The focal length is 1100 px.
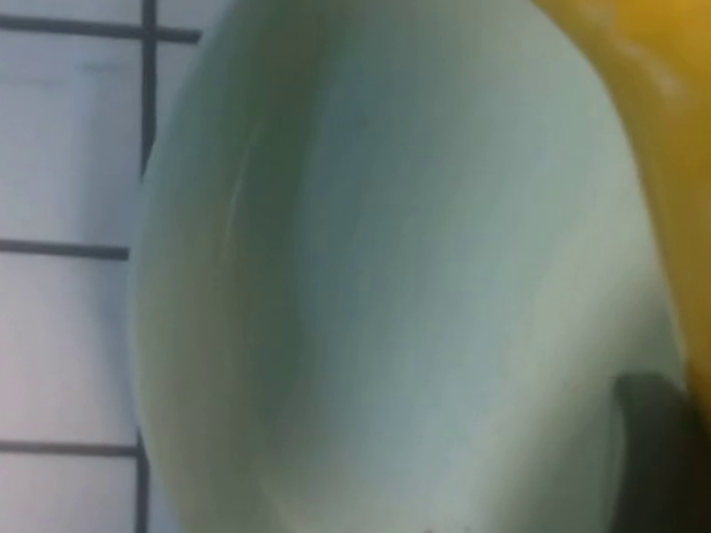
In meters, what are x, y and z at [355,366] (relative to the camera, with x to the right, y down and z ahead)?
(0.000, 0.020, 0.218)

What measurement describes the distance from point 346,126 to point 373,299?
0.03m

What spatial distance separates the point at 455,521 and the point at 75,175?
10.2 centimetres

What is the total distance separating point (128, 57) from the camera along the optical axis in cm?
20.8

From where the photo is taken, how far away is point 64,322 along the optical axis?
22.2 centimetres

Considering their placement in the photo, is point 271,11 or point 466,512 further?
point 466,512

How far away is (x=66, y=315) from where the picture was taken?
0.728ft

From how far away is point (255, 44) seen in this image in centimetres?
19.4

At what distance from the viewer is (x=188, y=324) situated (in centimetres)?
20.8

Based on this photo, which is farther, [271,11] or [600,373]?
[600,373]

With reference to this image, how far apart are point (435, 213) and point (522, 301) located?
25mm

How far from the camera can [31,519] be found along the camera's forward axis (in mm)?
233

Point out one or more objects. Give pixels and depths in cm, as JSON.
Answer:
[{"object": "plate", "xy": [337, 342], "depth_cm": 21.6}]

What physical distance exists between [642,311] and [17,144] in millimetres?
123

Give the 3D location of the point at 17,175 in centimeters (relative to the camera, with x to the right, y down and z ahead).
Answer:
(-6.4, -1.7, 21.5)

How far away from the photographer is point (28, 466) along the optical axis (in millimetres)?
230

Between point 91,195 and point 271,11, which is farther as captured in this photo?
point 91,195

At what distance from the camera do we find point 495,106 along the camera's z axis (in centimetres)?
20.3
